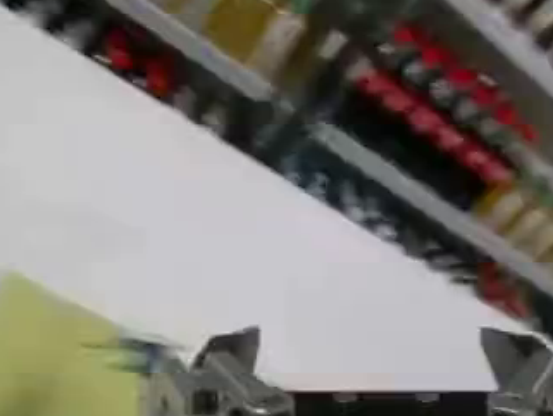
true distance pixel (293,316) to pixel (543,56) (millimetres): 919
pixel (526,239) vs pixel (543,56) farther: pixel (526,239)
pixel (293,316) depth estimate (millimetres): 413
